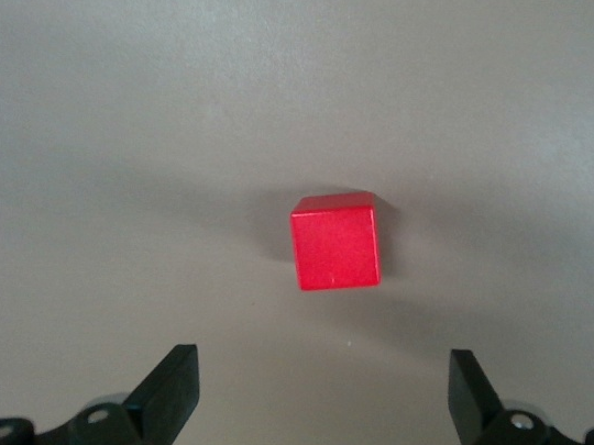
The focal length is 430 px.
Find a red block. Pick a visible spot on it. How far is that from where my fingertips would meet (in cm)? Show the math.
Where the fingertips would meet: at (324, 374), depth ≈ 16.4 cm
Red block: at (333, 227), depth ≈ 24.3 cm
Forward = object depth − fingertip depth = 24.3 − 16.4 = 7.9 cm
Right of the fingertips ≈ 0.1 cm
Down from the fingertips ≈ -5.4 cm
Distance = √(forward² + right² + down²) = √(7.9² + 0.1² + (-5.4)²) = 9.6 cm
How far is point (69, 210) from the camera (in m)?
0.300
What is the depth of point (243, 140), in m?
0.285
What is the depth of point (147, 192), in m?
0.295
